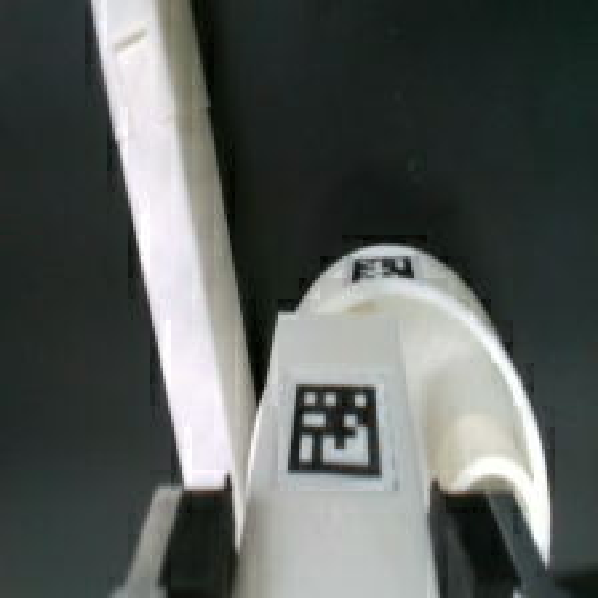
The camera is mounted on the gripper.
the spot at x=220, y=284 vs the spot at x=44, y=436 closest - the spot at x=220, y=284
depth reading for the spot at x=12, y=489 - 209 mm
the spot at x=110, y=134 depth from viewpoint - 172 mm
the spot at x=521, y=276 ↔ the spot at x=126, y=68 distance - 141 mm
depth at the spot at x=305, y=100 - 157 mm
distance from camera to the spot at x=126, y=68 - 135 mm
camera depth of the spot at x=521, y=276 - 153 mm
